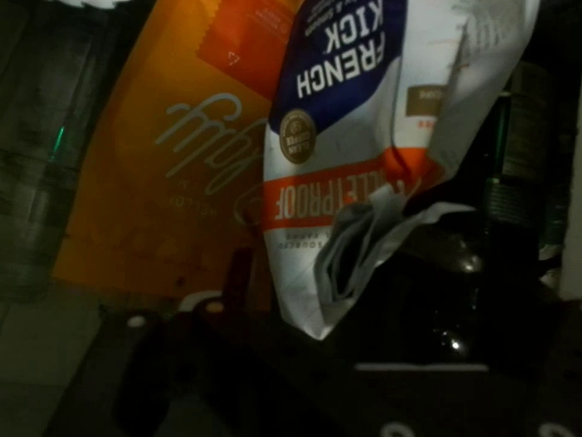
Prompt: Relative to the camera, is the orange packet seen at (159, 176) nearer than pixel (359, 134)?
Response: No.

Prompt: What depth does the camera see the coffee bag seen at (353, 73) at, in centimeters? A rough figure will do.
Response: Roughly 16 cm.

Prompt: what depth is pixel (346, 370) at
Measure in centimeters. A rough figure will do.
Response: Roughly 9 cm.

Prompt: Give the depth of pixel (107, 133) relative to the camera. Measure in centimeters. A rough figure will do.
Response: Roughly 20 cm.

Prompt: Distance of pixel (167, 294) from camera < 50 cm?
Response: Yes.

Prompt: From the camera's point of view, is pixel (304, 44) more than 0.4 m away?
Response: No.

